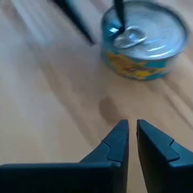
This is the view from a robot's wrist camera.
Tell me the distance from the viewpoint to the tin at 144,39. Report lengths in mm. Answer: In camera coordinates, the tin at 144,39 has a depth of 157 mm.
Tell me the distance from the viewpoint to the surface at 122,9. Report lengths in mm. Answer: In camera coordinates, the surface at 122,9 has a depth of 154 mm.
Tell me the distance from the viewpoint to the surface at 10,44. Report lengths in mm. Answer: In camera coordinates, the surface at 10,44 has a depth of 202 mm.
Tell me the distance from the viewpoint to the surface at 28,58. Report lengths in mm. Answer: In camera coordinates, the surface at 28,58 has a depth of 191 mm.
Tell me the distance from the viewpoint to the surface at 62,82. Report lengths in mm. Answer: In camera coordinates, the surface at 62,82 has a depth of 175 mm.
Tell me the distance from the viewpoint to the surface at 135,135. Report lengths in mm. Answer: In camera coordinates, the surface at 135,135 has a depth of 146 mm.
